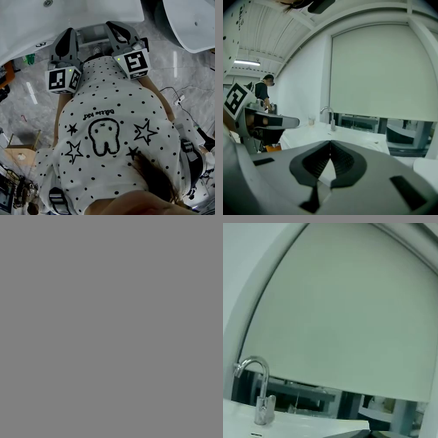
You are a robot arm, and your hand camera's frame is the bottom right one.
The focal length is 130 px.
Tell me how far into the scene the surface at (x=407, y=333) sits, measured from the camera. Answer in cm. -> 98.5 cm
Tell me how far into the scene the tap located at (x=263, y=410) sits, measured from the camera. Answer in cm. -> 42.6 cm
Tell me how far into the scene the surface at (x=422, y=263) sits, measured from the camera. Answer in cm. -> 128.3 cm
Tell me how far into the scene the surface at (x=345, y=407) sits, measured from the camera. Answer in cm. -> 88.8 cm
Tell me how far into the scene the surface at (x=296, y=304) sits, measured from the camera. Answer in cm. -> 85.0 cm
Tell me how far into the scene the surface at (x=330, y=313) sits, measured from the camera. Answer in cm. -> 88.0 cm
